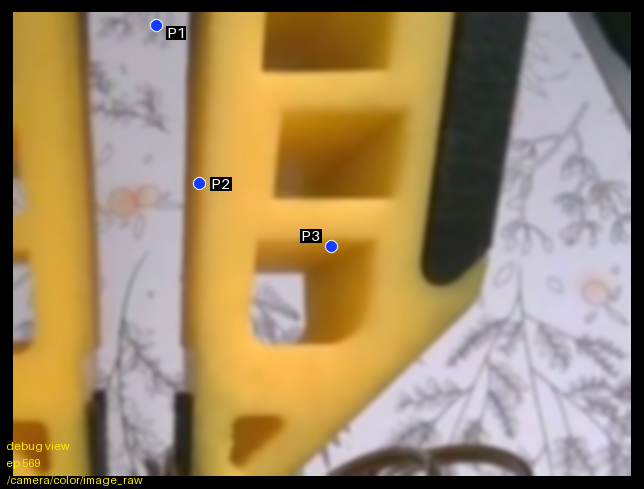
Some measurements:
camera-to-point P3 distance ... 8.5 centimeters.
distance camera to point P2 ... 8.0 centimeters.
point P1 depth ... 40.1 centimeters.
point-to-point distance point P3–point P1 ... 33.8 centimeters.
